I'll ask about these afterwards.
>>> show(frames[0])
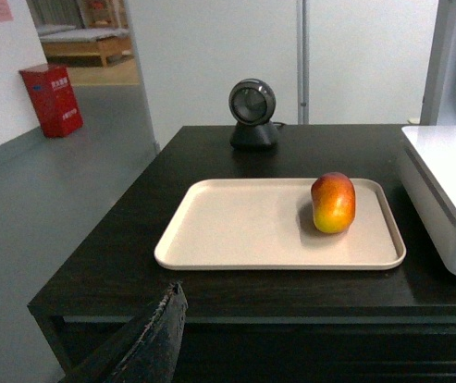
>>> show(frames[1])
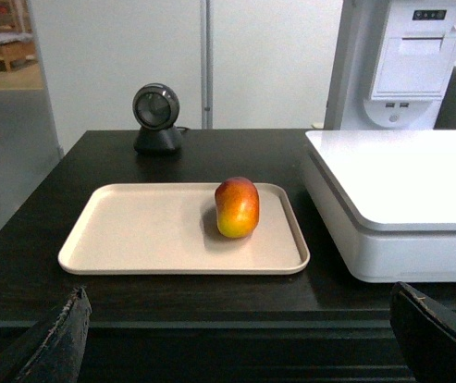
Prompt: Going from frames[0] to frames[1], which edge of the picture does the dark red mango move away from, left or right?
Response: right

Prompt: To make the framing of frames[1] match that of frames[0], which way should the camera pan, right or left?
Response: left

